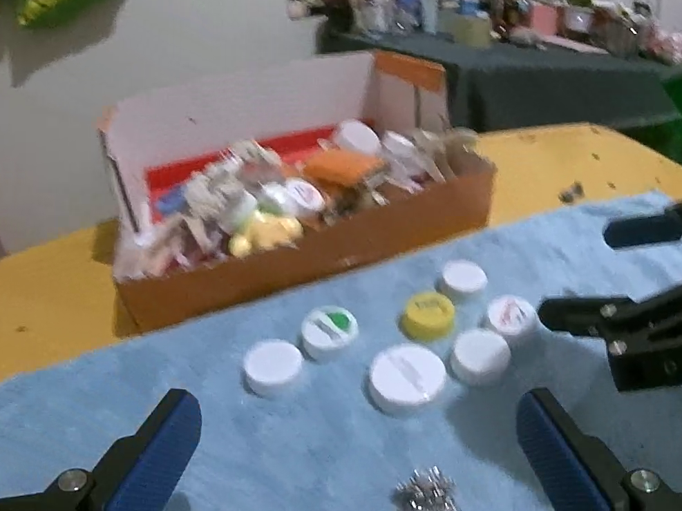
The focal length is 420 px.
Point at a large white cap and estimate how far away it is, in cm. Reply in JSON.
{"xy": [408, 378], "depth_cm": 20.2}
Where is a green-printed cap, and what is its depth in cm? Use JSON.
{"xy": [330, 331], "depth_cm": 22.8}
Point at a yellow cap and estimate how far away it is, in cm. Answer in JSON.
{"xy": [428, 314], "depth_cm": 23.6}
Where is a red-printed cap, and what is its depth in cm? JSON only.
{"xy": [511, 315], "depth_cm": 23.0}
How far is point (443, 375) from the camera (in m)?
0.202
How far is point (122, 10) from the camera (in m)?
0.840
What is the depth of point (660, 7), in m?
1.051
